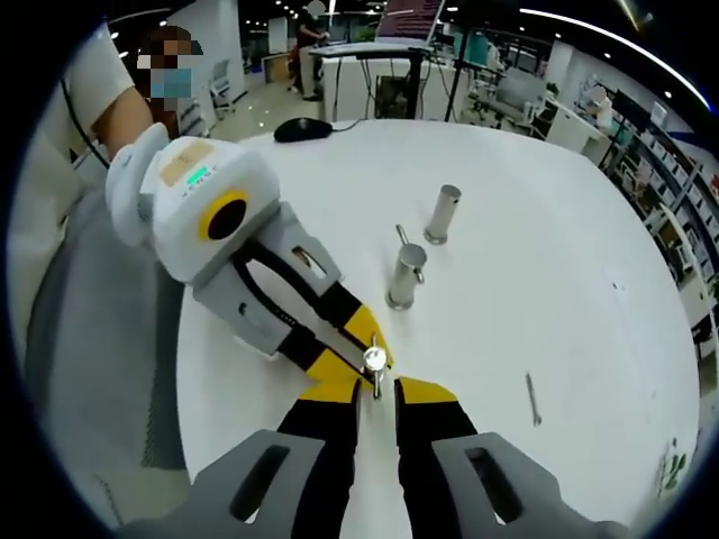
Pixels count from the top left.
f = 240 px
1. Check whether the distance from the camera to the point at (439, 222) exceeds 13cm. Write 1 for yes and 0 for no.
1
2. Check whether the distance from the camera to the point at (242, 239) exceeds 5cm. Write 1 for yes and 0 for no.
1
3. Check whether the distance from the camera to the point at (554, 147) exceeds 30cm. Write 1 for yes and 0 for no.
1
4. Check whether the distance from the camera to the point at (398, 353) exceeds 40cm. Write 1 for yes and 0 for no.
0
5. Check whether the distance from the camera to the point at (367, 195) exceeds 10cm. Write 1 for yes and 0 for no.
1
